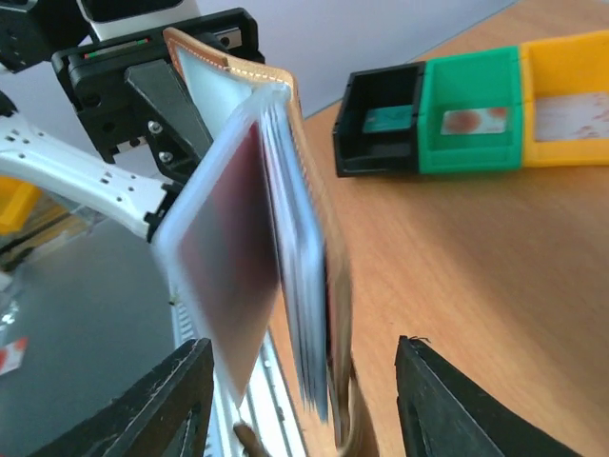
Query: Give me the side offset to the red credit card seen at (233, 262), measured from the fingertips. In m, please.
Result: left: 0.020
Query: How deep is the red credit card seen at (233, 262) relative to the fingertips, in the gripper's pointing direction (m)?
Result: 0.017
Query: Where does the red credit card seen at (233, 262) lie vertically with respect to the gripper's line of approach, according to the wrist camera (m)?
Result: up: 0.018
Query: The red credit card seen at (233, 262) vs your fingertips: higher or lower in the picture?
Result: higher
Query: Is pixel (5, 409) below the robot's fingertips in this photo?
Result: yes
